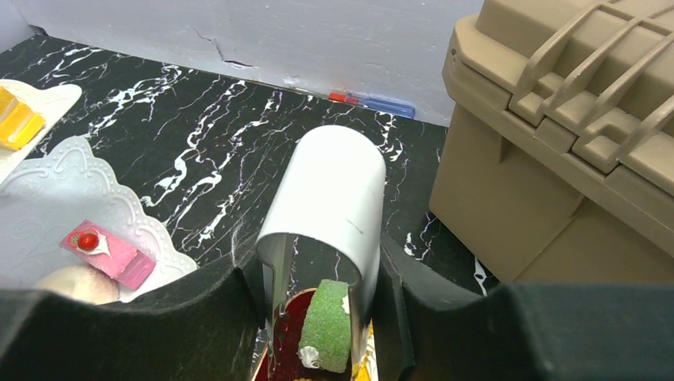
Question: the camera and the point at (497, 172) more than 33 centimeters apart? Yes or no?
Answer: no

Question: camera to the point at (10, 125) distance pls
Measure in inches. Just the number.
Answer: 8.1

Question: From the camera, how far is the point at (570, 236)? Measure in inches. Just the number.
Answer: 8.4

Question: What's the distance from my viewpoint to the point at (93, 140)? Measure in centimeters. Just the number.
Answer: 40.9

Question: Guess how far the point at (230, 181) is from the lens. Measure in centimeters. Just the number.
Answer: 37.5

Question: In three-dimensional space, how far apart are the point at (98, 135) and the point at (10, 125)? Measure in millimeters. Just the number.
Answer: 229

